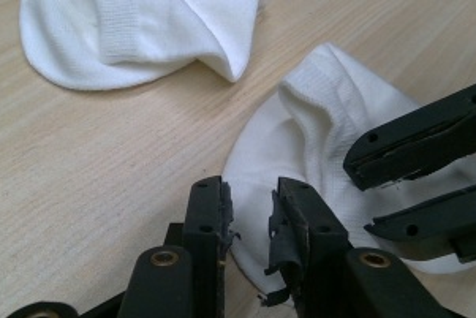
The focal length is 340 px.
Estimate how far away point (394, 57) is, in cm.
17.6
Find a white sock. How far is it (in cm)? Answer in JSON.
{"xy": [102, 43], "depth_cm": 13.4}
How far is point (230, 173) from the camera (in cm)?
12.3
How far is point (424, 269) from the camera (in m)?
0.123
